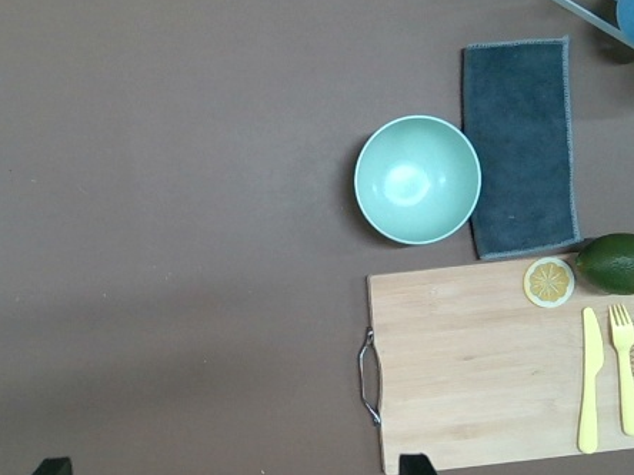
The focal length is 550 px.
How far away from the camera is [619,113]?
2.155 feet

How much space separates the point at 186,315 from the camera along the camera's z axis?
611mm

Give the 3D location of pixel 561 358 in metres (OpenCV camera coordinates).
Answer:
(0.281, 0.140, 0.650)

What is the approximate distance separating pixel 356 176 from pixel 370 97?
0.103 m

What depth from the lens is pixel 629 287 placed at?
599mm

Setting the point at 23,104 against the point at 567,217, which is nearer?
the point at 23,104

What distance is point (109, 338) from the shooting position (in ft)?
1.976

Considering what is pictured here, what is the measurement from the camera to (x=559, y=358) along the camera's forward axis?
65.0 cm

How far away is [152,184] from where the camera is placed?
0.602 m

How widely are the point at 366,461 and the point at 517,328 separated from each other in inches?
9.13

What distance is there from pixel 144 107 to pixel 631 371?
2.072 ft

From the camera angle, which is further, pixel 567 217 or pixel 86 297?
pixel 567 217

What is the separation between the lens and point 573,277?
0.646 meters

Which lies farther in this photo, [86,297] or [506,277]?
[506,277]

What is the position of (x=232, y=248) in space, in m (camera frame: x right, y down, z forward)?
(-0.096, 0.013, 0.615)

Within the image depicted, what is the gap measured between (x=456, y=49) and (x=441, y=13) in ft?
0.137

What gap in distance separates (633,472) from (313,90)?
1.930 ft

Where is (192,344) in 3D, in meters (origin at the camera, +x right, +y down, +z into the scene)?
(-0.142, 0.121, 0.613)

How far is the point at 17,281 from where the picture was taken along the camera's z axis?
58.9 cm

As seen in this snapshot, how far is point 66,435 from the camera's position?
600mm

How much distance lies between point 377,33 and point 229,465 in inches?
20.35
